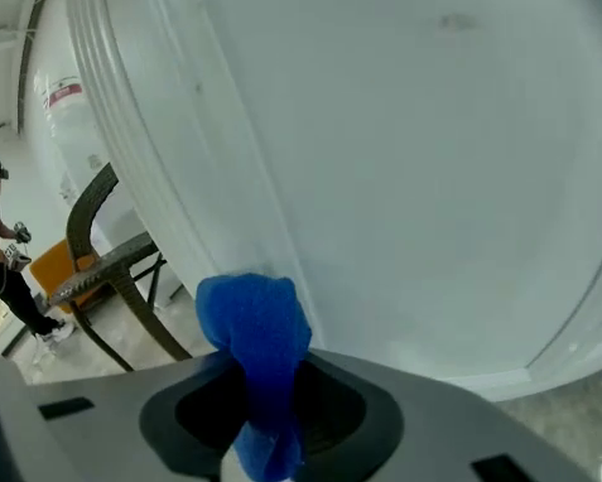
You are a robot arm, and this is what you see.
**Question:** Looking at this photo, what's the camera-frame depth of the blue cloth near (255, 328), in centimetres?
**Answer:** Maybe 7.5cm.

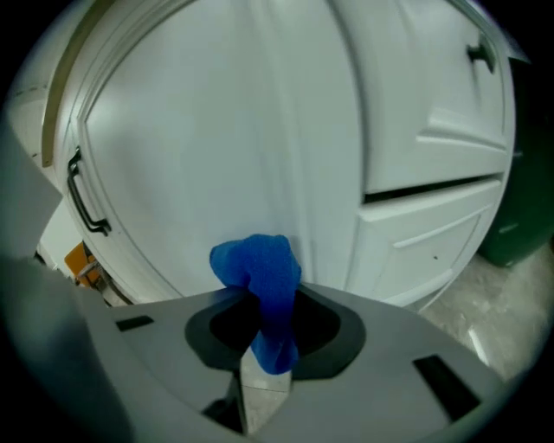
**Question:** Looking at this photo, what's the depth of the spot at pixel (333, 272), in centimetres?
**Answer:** Maybe 11.3cm.

